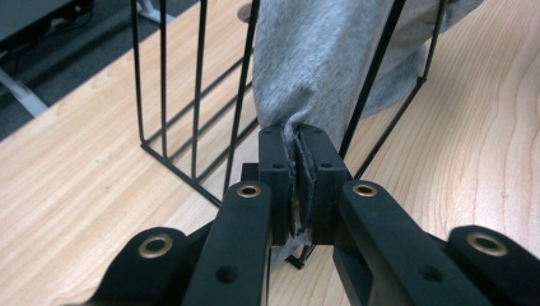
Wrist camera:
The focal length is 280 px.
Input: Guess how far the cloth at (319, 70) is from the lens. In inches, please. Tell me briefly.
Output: The distance from the camera to the cloth at (319, 70) is 4.3 in.
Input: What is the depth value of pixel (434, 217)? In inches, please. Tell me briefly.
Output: Pixel (434, 217) appears at a camera distance of 7.0 in.
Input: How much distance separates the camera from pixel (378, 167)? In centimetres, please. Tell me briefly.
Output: In camera coordinates, pixel (378, 167) has a depth of 20.2 cm.
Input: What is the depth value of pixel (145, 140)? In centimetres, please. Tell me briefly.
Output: In camera coordinates, pixel (145, 140) has a depth of 23.2 cm.
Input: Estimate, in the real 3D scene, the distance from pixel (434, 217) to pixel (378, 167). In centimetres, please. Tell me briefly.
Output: Pixel (434, 217) and pixel (378, 167) sit about 4.8 cm from each other.
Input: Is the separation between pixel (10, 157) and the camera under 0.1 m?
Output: no
